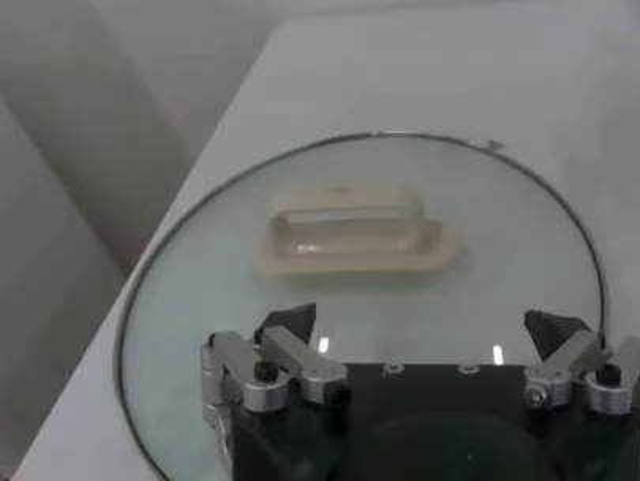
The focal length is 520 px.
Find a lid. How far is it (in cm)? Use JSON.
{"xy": [440, 315], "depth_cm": 29.0}
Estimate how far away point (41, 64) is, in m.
0.68
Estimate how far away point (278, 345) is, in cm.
16.5
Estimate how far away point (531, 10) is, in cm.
56.9
